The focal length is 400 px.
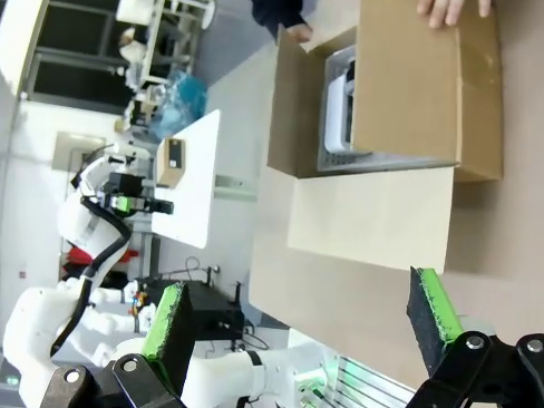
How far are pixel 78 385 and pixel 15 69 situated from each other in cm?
544.7

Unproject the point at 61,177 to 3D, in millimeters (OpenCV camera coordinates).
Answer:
(-2818, -334, 4956)

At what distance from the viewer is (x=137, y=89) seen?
4664 millimetres

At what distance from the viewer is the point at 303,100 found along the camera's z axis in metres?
0.712

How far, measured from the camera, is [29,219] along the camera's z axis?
4.656 meters

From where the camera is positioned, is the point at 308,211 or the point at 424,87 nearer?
the point at 424,87

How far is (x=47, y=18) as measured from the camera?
465.0 cm

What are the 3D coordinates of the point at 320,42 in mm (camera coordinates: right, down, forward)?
(87, -292, 694)

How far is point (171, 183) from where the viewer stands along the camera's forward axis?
2.110 m

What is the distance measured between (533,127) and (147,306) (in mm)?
2747

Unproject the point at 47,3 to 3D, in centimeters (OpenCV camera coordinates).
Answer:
(-318.3, -277.4, 462.4)

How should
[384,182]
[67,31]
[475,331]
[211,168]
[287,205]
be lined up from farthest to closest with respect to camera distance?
[67,31], [211,168], [287,205], [384,182], [475,331]

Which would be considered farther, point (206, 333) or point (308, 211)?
point (206, 333)

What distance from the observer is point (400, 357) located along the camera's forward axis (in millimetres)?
586

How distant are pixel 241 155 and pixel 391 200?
310.4cm

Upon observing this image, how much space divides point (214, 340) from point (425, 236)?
2.703 m

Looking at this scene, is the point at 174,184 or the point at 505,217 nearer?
the point at 505,217

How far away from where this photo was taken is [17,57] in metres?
4.180

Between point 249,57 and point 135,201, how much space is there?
3.117 meters

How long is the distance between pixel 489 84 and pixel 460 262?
240 millimetres

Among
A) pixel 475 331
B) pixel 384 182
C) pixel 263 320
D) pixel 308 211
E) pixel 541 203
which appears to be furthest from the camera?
pixel 263 320

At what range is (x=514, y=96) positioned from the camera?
0.448 m

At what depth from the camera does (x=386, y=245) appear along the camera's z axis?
49.6 cm
